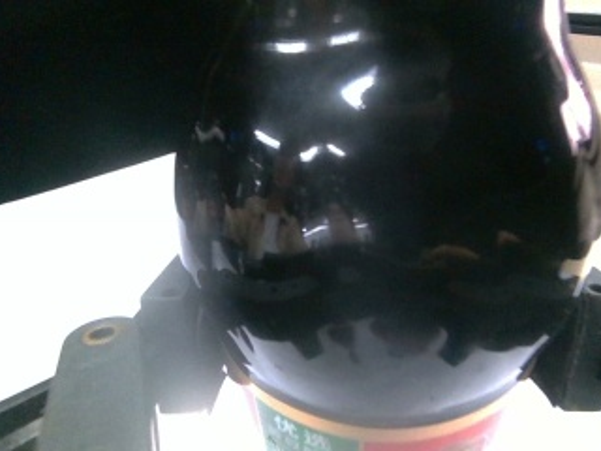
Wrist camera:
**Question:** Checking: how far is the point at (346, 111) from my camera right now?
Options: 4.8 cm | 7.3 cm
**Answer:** 4.8 cm

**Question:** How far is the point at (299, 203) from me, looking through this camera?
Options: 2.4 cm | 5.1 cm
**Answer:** 5.1 cm

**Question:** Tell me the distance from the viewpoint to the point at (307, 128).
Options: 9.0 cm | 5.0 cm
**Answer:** 5.0 cm

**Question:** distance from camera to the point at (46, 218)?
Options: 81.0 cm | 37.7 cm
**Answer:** 37.7 cm

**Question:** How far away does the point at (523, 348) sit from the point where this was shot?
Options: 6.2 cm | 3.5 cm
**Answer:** 6.2 cm

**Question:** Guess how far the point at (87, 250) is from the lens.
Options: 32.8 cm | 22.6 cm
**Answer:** 32.8 cm

